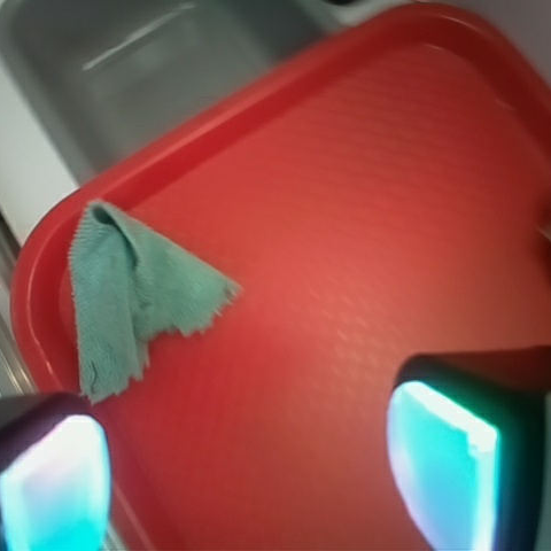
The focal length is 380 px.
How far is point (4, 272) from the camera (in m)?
0.184
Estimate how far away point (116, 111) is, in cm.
20.1
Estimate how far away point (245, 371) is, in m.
0.176
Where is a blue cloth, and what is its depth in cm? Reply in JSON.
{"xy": [140, 287], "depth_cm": 16.2}
